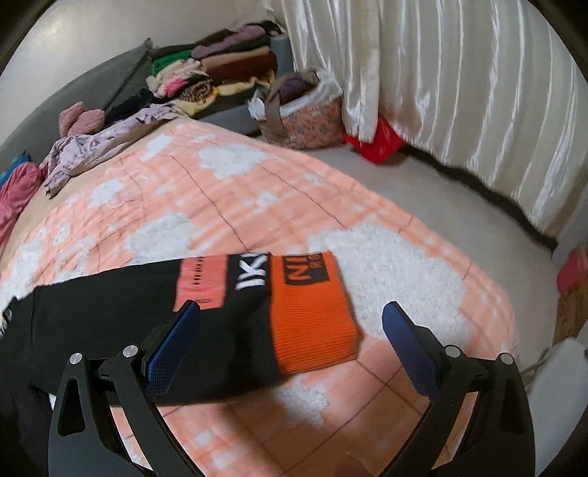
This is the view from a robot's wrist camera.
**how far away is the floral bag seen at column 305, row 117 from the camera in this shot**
Approximately 103.2 cm

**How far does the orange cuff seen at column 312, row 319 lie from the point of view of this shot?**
Approximately 12.9 cm

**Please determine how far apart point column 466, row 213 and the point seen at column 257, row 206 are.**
Approximately 95.7 cm

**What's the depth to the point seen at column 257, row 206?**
Approximately 22.2 cm

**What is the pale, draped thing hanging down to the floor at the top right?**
A curtain

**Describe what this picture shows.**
A black sleeve with orange sections lies on a floral-sheeted bed in front of a black gripper, with folded fabrics, a patterned bag and a pale curtain in the background.

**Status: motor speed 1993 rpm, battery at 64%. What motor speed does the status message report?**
1993 rpm

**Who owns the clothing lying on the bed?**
I can't tell from the photo who owns it.

